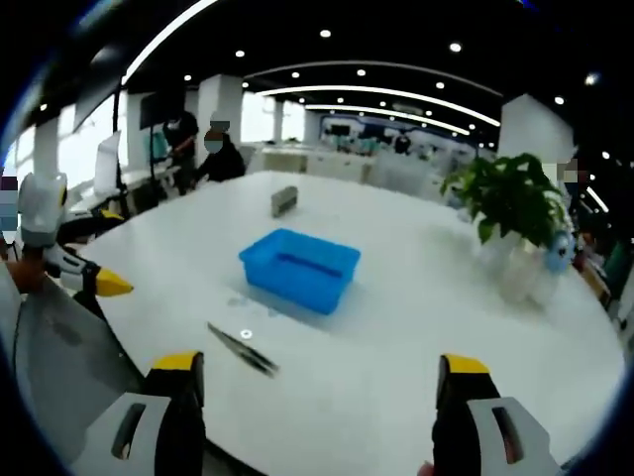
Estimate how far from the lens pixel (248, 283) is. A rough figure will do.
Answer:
0.30 m
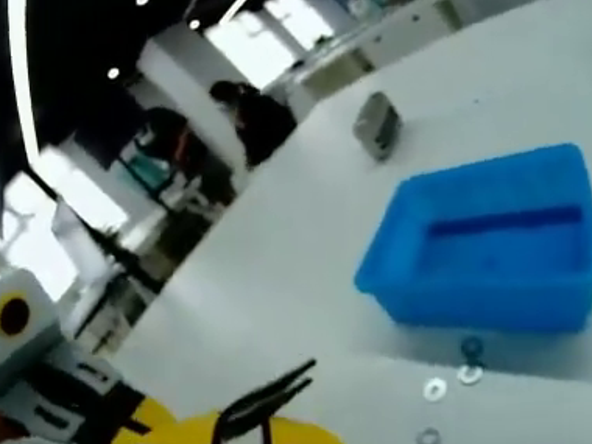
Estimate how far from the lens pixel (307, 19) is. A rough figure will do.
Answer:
5.17 m
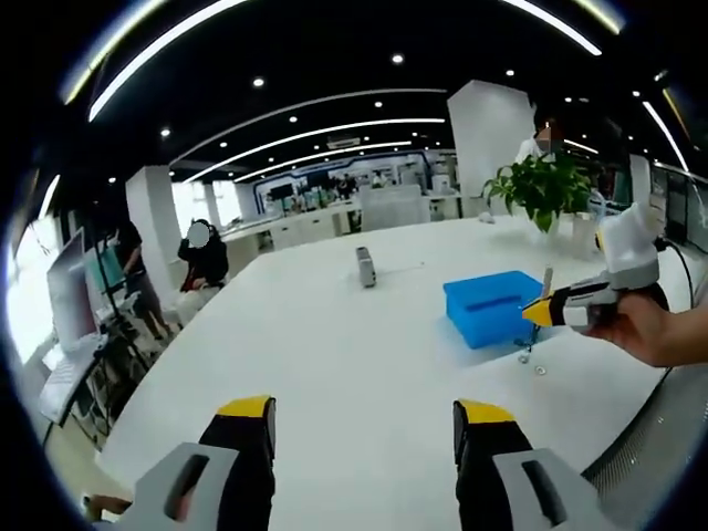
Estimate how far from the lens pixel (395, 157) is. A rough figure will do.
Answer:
4.57 m
